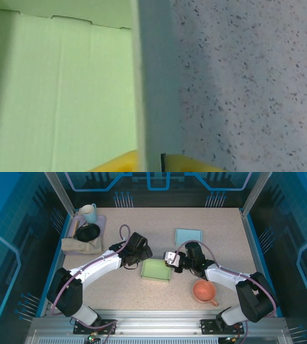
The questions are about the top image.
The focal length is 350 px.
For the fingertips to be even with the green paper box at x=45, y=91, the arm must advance 10.3 centimetres.
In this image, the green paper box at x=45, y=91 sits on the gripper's left.
